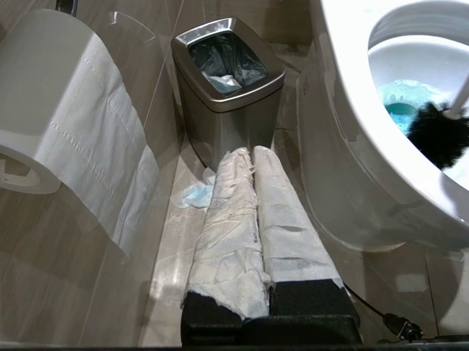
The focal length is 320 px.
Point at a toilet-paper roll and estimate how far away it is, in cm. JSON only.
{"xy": [45, 109], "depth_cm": 18.4}
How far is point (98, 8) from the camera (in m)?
0.39
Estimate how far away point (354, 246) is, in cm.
77.6
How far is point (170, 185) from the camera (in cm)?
84.0
